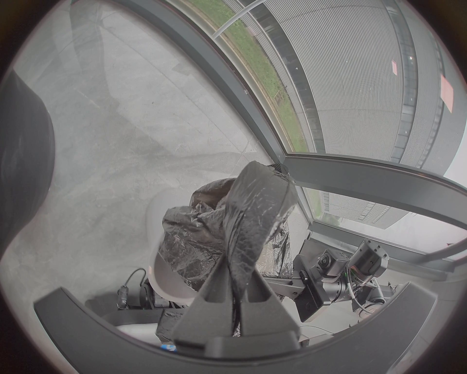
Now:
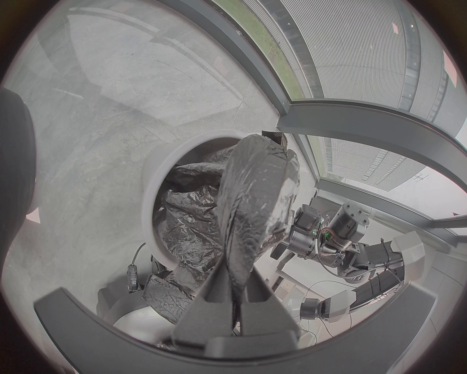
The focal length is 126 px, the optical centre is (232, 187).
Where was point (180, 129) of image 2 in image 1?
[184, 177]
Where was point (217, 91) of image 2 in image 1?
[221, 145]
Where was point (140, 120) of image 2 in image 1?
[152, 165]
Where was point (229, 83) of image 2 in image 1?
[232, 138]
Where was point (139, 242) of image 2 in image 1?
[134, 267]
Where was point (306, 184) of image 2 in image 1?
[299, 226]
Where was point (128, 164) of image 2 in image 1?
[136, 201]
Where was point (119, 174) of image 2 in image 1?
[127, 207]
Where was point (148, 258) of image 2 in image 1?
[138, 283]
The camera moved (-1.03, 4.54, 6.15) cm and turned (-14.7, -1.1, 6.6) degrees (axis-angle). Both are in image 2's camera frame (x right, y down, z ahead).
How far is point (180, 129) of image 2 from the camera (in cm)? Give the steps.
Same point in image 1: (184, 177)
Lens distortion: too large to triangulate
Estimated depth ≈ 31.2 cm
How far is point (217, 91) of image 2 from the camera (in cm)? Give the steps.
Same point in image 1: (221, 145)
Lens distortion: too large to triangulate
Estimated depth ≈ 33.7 cm
